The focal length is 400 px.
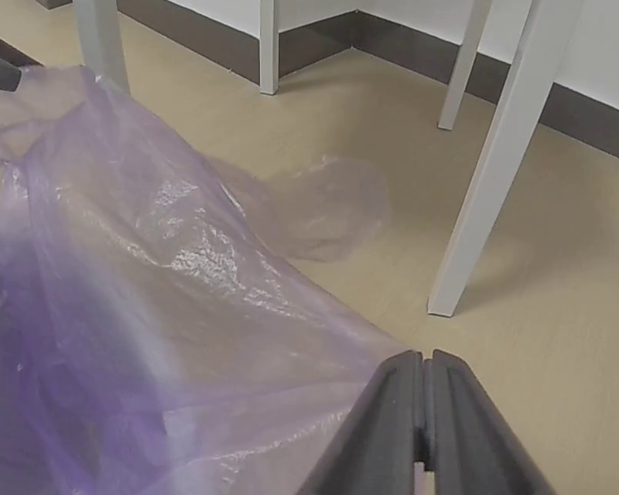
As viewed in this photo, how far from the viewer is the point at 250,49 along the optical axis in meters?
0.68

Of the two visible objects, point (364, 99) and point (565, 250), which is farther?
point (364, 99)

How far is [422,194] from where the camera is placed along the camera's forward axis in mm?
541

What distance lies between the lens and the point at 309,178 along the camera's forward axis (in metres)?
0.56

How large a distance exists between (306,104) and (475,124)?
313 mm

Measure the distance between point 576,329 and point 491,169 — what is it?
0.26 meters

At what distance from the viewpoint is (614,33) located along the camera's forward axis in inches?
18.80

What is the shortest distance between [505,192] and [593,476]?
11.16 inches

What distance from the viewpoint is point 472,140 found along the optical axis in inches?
24.75

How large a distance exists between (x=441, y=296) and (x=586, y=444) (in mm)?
207

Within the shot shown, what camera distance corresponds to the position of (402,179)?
561 millimetres

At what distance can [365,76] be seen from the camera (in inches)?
29.94

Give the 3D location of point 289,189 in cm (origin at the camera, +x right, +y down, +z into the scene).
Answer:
(-2.7, -7.5, 53.9)

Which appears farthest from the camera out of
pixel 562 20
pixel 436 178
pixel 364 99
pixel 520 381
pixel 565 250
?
pixel 364 99

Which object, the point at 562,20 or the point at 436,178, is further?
the point at 436,178

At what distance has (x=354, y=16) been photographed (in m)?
0.79

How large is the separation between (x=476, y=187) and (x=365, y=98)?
478mm

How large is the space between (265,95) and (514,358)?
1.912 feet

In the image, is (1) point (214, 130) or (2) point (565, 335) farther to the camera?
(1) point (214, 130)

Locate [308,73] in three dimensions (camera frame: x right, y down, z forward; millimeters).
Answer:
(-13, -344, 761)

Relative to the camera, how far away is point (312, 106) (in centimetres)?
67.8

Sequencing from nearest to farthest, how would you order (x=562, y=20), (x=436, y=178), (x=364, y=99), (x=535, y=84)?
(x=562, y=20)
(x=535, y=84)
(x=436, y=178)
(x=364, y=99)

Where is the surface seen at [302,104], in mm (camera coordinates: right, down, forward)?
(-20, -248, 684)
